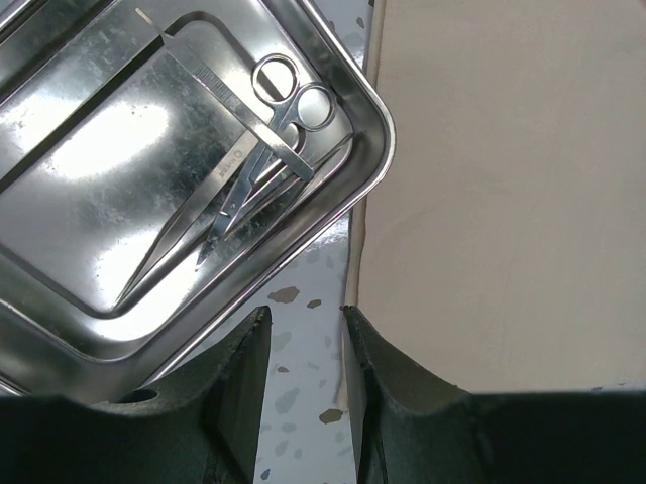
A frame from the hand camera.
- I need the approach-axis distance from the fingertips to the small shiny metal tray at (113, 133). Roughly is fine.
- 106 millimetres.
